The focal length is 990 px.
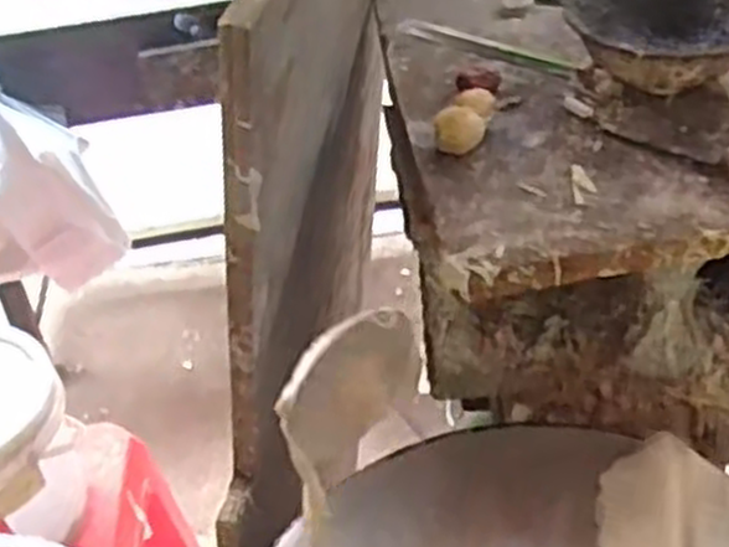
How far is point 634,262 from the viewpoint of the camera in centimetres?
61.6

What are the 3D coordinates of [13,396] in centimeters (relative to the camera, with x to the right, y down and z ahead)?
(-40.0, 14.0, 114.5)

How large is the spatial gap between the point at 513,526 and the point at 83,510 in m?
0.732

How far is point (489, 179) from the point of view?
68.1 cm

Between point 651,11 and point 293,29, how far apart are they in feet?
0.994

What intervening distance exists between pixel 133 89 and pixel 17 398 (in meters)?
0.941

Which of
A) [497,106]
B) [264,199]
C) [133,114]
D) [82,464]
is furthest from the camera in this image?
[133,114]

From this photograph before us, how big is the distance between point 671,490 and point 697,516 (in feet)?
0.071

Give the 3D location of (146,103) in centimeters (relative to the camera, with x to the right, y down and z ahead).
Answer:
(-42.9, -33.5, 197.0)

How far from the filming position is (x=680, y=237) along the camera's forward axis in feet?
2.011

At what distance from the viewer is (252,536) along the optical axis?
2.550 feet

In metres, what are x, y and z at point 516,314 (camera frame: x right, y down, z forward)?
(0.130, 0.035, 0.848)

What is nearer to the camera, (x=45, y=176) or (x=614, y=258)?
(x=614, y=258)

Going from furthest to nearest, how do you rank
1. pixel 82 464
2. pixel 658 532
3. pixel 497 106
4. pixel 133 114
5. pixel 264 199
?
pixel 133 114 → pixel 82 464 → pixel 497 106 → pixel 264 199 → pixel 658 532

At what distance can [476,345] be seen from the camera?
81.1 centimetres

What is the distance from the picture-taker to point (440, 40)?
832 millimetres

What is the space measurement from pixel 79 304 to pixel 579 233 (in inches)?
65.11

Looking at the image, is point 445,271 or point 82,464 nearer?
point 445,271

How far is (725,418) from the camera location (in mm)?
803

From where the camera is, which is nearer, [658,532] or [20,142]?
[658,532]

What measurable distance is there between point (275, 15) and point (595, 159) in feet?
0.793

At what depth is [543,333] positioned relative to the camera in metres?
0.825

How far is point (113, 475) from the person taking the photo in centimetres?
124.6
